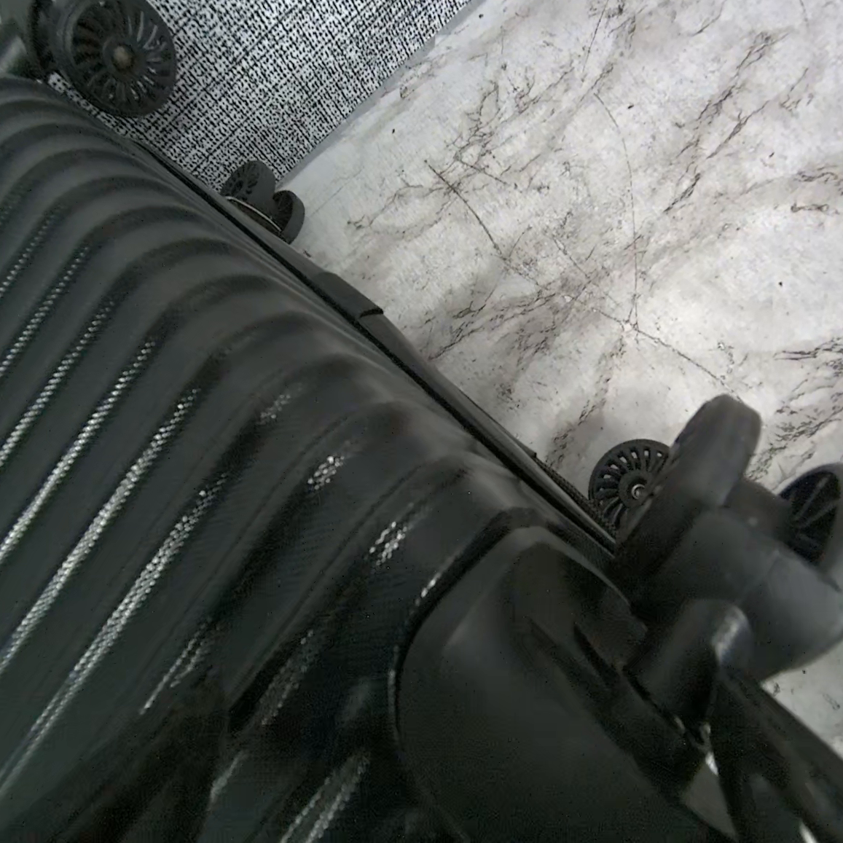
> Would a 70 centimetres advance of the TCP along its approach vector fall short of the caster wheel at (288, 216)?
No.
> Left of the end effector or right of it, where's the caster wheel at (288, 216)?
Left.
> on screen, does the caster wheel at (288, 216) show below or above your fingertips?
Above.
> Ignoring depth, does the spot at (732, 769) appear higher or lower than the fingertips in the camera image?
Lower.
